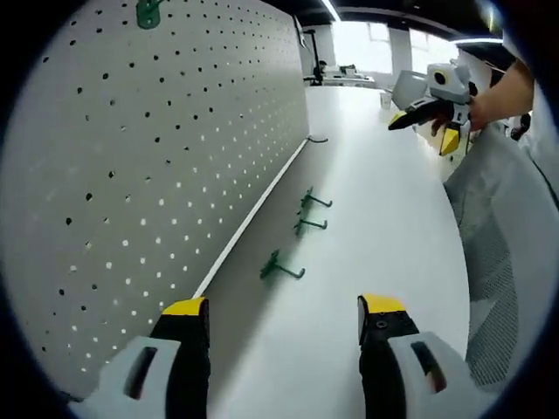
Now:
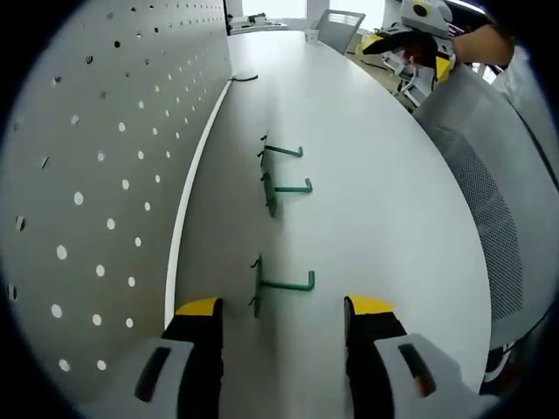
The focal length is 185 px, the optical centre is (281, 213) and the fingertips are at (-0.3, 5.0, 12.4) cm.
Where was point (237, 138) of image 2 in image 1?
[293, 189]
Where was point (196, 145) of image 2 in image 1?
[259, 196]
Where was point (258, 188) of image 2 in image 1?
[294, 219]
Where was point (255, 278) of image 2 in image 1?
[270, 258]
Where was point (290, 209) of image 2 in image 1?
[308, 236]
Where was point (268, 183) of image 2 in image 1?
[299, 217]
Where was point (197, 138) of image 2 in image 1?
[261, 191]
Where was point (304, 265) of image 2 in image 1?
[301, 265]
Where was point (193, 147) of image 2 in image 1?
[256, 198]
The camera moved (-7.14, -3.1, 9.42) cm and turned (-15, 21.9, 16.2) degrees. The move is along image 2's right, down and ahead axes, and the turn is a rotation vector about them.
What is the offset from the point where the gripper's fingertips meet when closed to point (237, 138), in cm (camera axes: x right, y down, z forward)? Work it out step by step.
In image 1: (293, 189)
Lens distortion: too large to triangulate
Depth by eye ≈ 20.5 cm
Right of the camera ≈ -5.4 cm
Down from the camera ≈ -9.0 cm
From the fingertips = (right, down, depth) - fingertips = (-5.4, -9.0, 20.5) - (-0.3, 5.0, 12.4) = (-5.1, -14.0, 8.1) cm
Between the fingers? no
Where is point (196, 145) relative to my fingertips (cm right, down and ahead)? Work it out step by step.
In image 1: (259, 196)
Lens distortion: too large to triangulate
Depth by eye ≈ 18.2 cm
Right of the camera ≈ -9.6 cm
Down from the camera ≈ -7.6 cm
From the fingertips = (right, down, depth) - fingertips = (-9.6, -7.6, 18.2) - (-0.3, 5.0, 12.4) = (-9.3, -12.6, 5.8) cm
Between the fingers? no
